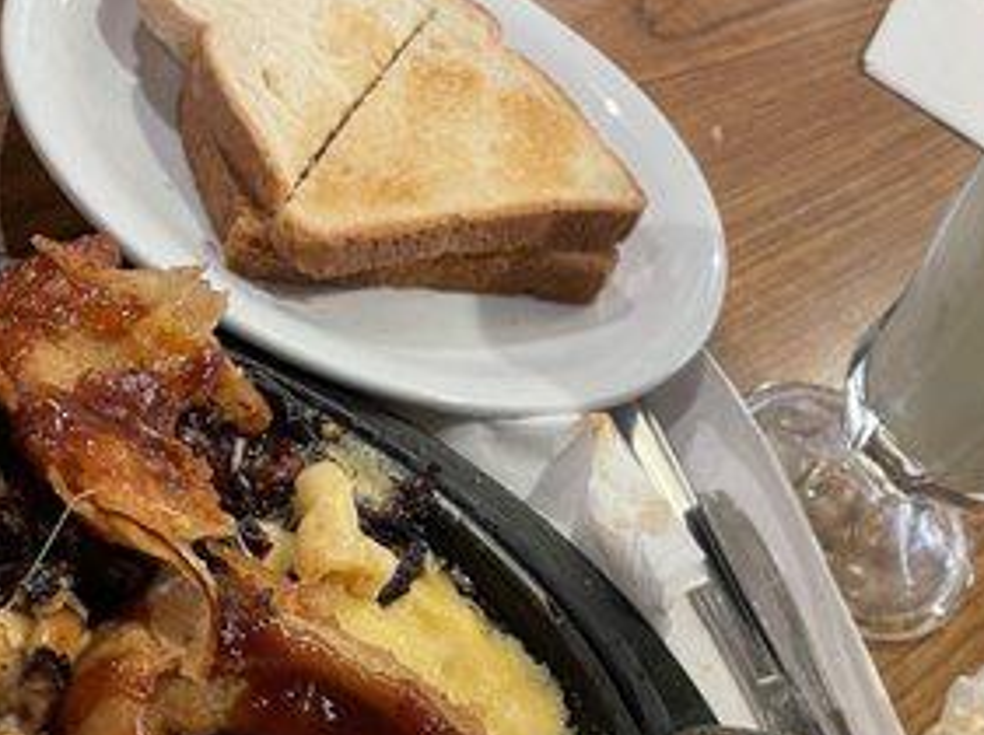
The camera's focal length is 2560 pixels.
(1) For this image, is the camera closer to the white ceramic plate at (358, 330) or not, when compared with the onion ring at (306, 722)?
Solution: nope
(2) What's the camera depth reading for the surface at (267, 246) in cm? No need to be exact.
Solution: 61 cm
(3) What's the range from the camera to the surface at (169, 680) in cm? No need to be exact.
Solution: 46 cm
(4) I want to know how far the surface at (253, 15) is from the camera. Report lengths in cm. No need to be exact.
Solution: 65 cm
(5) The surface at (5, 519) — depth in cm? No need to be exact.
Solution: 47 cm
